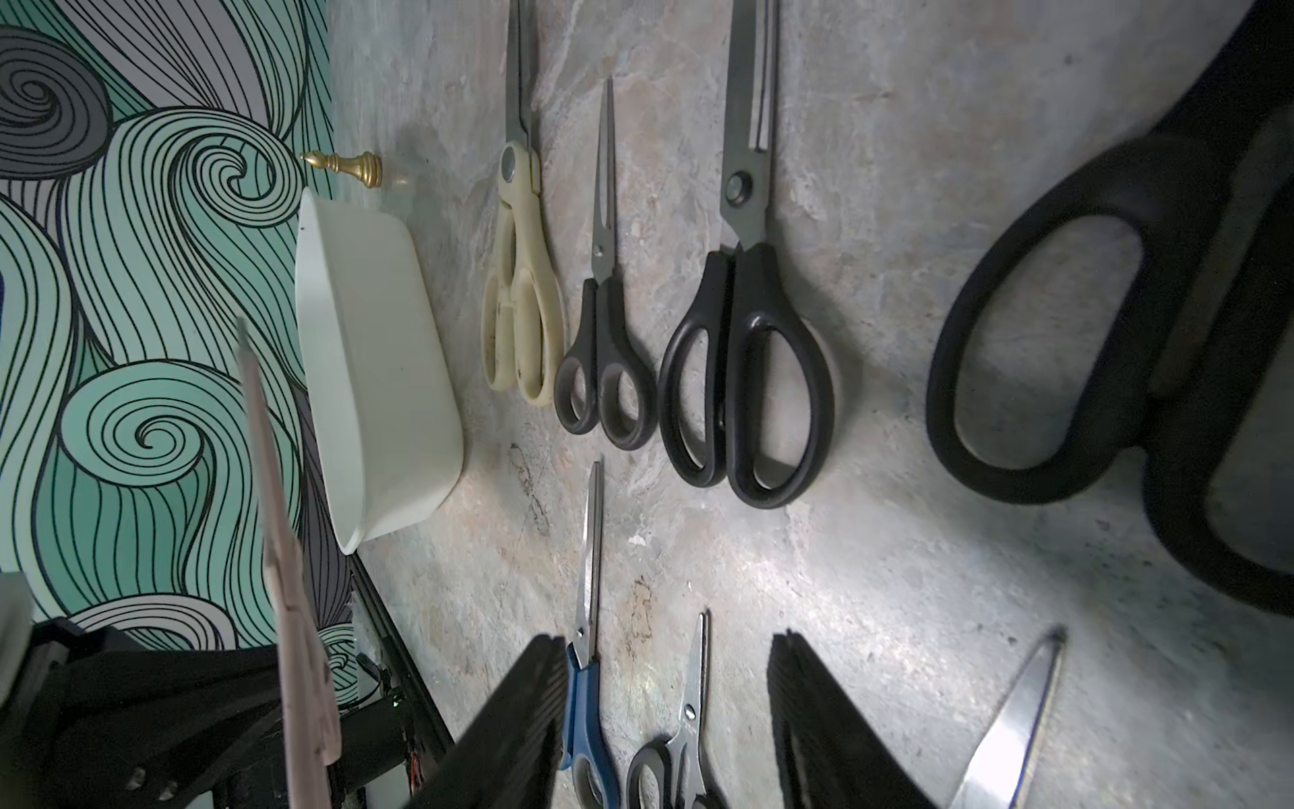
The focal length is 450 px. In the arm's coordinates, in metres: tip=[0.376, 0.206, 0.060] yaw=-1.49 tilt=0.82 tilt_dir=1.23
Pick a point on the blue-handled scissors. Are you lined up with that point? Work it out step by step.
Blue-handled scissors: pixel (595, 782)
Spot straight below the gripper: (802, 555)
Offset right in the image ≈ -0.101 m
Offset up in the image ≈ -0.148 m
Image right, in the arm's axes = (cos(yaw), sin(yaw)) = (cos(-1.49), sin(-1.49)) = (0.081, -0.997)
Image up, in the arm's axes = (-sin(yaw), cos(yaw)) = (0.997, 0.081)
Move = offset right · image right + offset up · image up = -0.101 · (0.081, -0.997) + (-0.148) · (0.997, 0.081) = (-0.156, 0.089) m
New position = tip + move = (0.376, 0.206) + (-0.156, 0.089) = (0.220, 0.295) m
Distance to move = √((-0.156)² + 0.089²) = 0.180 m
Lined up (within 0.02 m)? 0.180 ≥ 0.02, so no
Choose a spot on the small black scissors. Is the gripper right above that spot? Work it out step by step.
Small black scissors: pixel (600, 355)
Spot straight below the gripper: (802, 555)
Offset right in the image ≈ -0.090 m
Offset up in the image ≈ 0.052 m
Image right, in the arm's axes = (cos(yaw), sin(yaw)) = (cos(-1.49), sin(-1.49)) = (0.081, -0.997)
Image up, in the arm's axes = (-sin(yaw), cos(yaw)) = (0.997, 0.081)
Move = offset right · image right + offset up · image up = -0.090 · (0.081, -0.997) + 0.052 · (0.997, 0.081) = (0.045, 0.094) m
New position = tip + move = (0.376, 0.206) + (0.045, 0.094) = (0.421, 0.300) m
Distance to move = √(0.045² + 0.094²) = 0.104 m
Lined up (within 0.02 m)? 0.104 ≥ 0.02, so no
